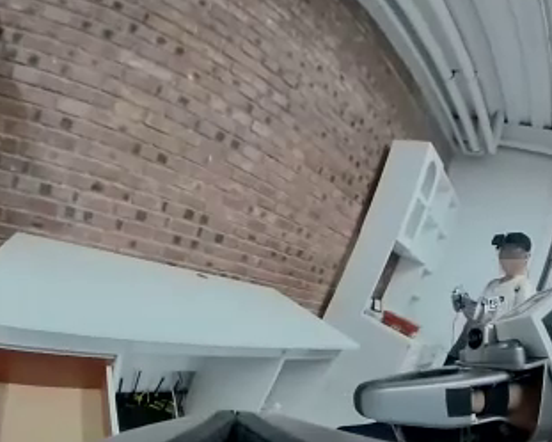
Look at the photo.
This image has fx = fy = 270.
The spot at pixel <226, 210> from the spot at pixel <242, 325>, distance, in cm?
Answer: 62.2 centimeters
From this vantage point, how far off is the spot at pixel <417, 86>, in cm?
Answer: 209.5 centimeters
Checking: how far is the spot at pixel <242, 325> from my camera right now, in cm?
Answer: 71.3 centimeters
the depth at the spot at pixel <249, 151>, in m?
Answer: 1.234 meters
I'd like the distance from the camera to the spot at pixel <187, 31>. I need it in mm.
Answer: 952 millimeters
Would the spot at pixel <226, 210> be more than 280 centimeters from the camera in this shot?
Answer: No
